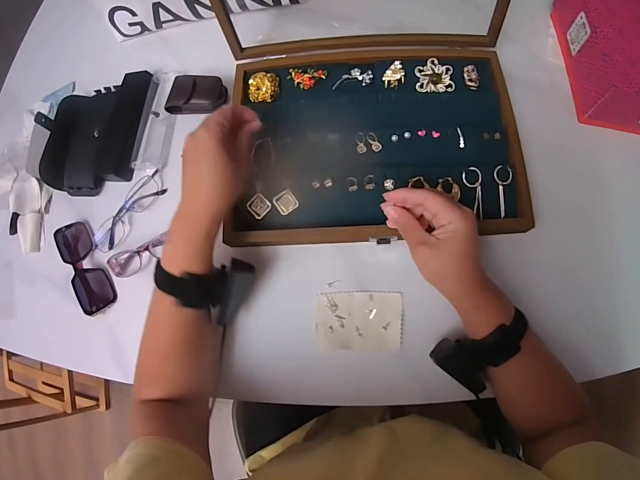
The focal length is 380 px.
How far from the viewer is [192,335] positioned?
1.142 feet

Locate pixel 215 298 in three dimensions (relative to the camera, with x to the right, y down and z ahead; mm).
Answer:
(-107, 60, 372)

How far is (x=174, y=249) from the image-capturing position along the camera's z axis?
33.5 cm

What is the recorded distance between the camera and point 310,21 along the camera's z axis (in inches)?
19.05

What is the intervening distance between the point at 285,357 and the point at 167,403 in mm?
144

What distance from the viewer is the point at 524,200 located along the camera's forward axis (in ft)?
1.25

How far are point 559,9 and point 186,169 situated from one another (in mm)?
579

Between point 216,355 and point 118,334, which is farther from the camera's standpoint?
point 118,334

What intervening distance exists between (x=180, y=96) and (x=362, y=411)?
1.570ft

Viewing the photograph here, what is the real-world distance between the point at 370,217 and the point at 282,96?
0.636ft

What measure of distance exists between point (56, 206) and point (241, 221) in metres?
0.35

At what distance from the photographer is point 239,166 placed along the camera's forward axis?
1.187 feet

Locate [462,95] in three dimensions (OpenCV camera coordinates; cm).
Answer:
(18.0, -18.3, 42.8)

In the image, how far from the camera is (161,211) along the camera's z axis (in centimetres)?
46.7

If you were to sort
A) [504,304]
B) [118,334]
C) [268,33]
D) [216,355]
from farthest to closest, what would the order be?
[268,33], [118,334], [216,355], [504,304]

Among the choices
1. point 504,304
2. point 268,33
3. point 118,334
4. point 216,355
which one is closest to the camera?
point 504,304

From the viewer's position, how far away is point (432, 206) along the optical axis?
1.080 ft

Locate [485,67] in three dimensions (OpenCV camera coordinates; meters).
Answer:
(0.218, -0.227, 0.425)

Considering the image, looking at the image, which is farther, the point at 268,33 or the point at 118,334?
the point at 268,33

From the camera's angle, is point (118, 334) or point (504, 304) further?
point (118, 334)

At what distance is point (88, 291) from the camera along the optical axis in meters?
0.46

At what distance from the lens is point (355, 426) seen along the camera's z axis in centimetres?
42.8

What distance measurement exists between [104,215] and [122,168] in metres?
0.07
